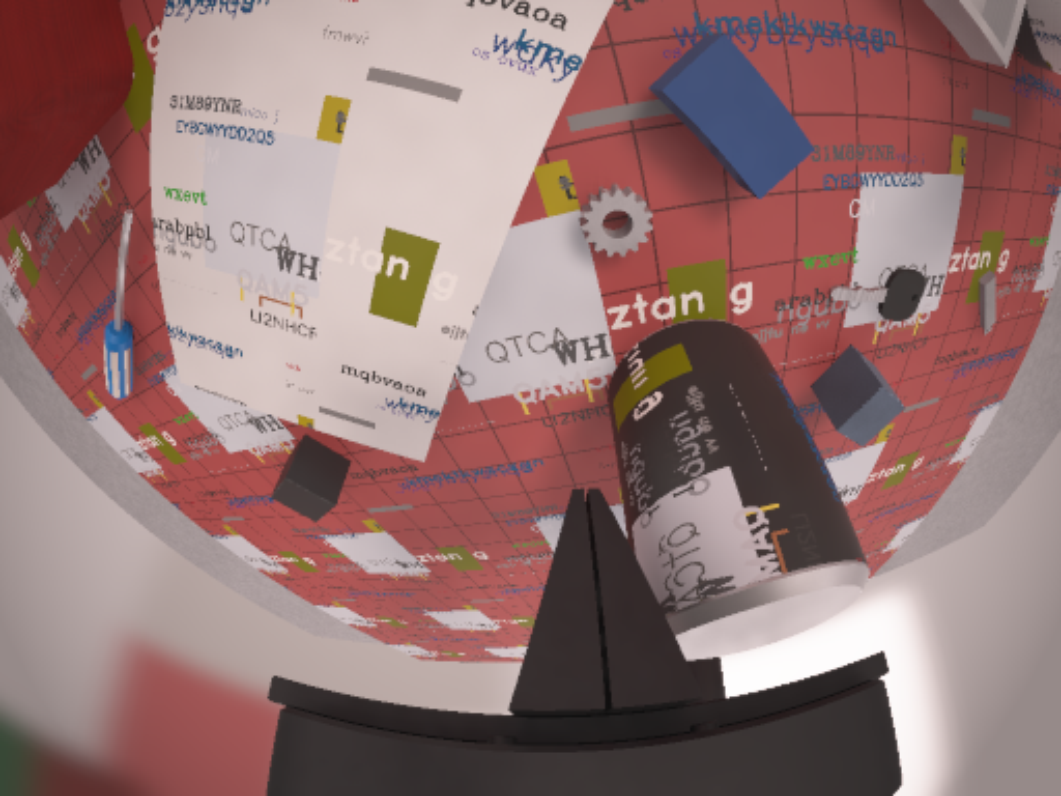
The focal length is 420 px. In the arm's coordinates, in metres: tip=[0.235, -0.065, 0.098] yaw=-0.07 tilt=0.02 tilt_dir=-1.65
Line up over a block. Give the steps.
Block: pixel (734, 112)
Spot straight below the gripper: (570, 333)
Gap right in the picture ≈ 0.045 m
Gap up in the picture ≈ 0.088 m
Picture right, in the arm's axes = (cos(yaw), sin(yaw)) = (cos(-0.07), sin(-0.07)) = (0.998, -0.070)
Picture up, in the arm's axes = (-sin(yaw), cos(yaw)) = (0.070, 0.998)
Move = gap right · picture right + gap up · picture up = 0.045 · (0.998, -0.070) + 0.088 · (0.070, 0.998) = (0.051, 0.085) m
Goal = tip + move = (0.235, -0.065) + (0.051, 0.085) = (0.286, 0.020) m
Distance to move = √(0.051² + 0.085²) = 0.099 m
Lined up already (within 0.02 m)? 0.099 ≥ 0.02, so no
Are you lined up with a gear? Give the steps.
Gear: pixel (622, 233)
Spot straight below the gripper: (570, 333)
Gap right in the picture ≈ 0.016 m
Gap up in the picture ≈ 0.043 m
Picture right, in the arm's axes = (cos(yaw), sin(yaw)) = (cos(-0.07), sin(-0.07)) = (0.998, -0.070)
Picture up, in the arm's axes = (-sin(yaw), cos(yaw)) = (0.070, 0.998)
Move = gap right · picture right + gap up · picture up = 0.016 · (0.998, -0.070) + 0.043 · (0.070, 0.998) = (0.019, 0.042) m
Goal = tip + move = (0.235, -0.065) + (0.019, 0.042) = (0.254, -0.023) m
Distance to move = √(0.019² + 0.042²) = 0.046 m
Lined up (within 0.02 m)? 0.046 ≥ 0.02, so no
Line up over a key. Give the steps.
Key: pixel (890, 295)
Spot straight below the gripper: (570, 333)
Gap right in the picture ≈ 0.145 m
Gap up in the picture ≈ 0.028 m
Picture right, in the arm's axes = (cos(yaw), sin(yaw)) = (cos(-0.07), sin(-0.07)) = (0.998, -0.070)
Picture up, in the arm's axes = (-sin(yaw), cos(yaw)) = (0.070, 0.998)
Move = gap right · picture right + gap up · picture up = 0.145 · (0.998, -0.070) + 0.028 · (0.070, 0.998) = (0.147, 0.018) m
Goal = tip + move = (0.235, -0.065) + (0.147, 0.018) = (0.382, -0.047) m
Distance to move = √(0.147² + 0.018²) = 0.148 m
Lined up already (within 0.02 m)? 0.148 ≥ 0.02, so no
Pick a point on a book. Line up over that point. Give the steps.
Book: pixel (347, 193)
Spot straight below the gripper: (570, 333)
Gap right in the picture ≈ -0.067 m
Gap up in the picture ≈ 0.066 m
Picture right, in the arm's axes = (cos(yaw), sin(yaw)) = (cos(-0.07), sin(-0.07)) = (0.998, -0.070)
Picture up, in the arm's axes = (-sin(yaw), cos(yaw)) = (0.070, 0.998)
Move = gap right · picture right + gap up · picture up = -0.067 · (0.998, -0.070) + 0.066 · (0.070, 0.998) = (-0.062, 0.071) m
Goal = tip + move = (0.235, -0.065) + (-0.062, 0.071) = (0.173, 0.006) m
Distance to move = √((-0.062)² + 0.071²) = 0.094 m
Lined up already (within 0.02 m)? 0.094 ≥ 0.02, so no
